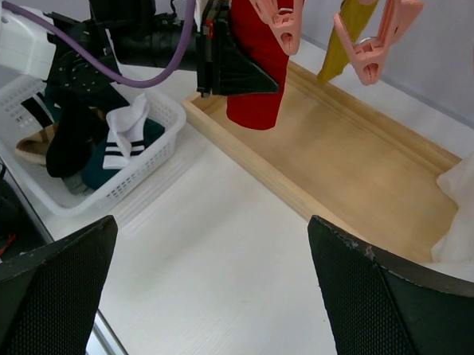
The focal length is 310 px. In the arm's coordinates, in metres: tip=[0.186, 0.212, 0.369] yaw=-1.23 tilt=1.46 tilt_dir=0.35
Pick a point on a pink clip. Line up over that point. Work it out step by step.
Pink clip: at (368, 53)
Where the gripper would land: (232, 329)
Error right in the image ≈ 0.103 m
Error up in the image ≈ 0.117 m
Image right, in the arm's axes = (cos(yaw), sin(yaw)) = (cos(-1.23), sin(-1.23)) = (0.334, -0.942)
Image up, in the arm's axes = (-sin(yaw), cos(yaw)) = (0.942, 0.334)
Move = error right × image right + error up × image up = 0.103 × (0.334, -0.942) + 0.117 × (0.942, 0.334) = (0.145, -0.058) m
Goal = tip + move = (0.186, 0.212) + (0.145, -0.058) = (0.331, 0.154) m
Distance to move = √(0.145² + (-0.058)²) = 0.156 m
Lined up before moving (within 0.02 m)? 0.156 ≥ 0.02, so no
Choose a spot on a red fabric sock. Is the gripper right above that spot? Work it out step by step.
Red fabric sock: at (253, 111)
Where the gripper would land: (232, 329)
Error right in the image ≈ 0.041 m
Error up in the image ≈ 0.252 m
Image right, in the arm's axes = (cos(yaw), sin(yaw)) = (cos(-1.23), sin(-1.23)) = (0.334, -0.942)
Image up, in the arm's axes = (-sin(yaw), cos(yaw)) = (0.942, 0.334)
Move = error right × image right + error up × image up = 0.041 × (0.334, -0.942) + 0.252 × (0.942, 0.334) = (0.251, 0.046) m
Goal = tip + move = (0.186, 0.212) + (0.251, 0.046) = (0.437, 0.258) m
Distance to move = √(0.251² + 0.046²) = 0.255 m
Lined up (within 0.02 m)? 0.255 ≥ 0.02, so no
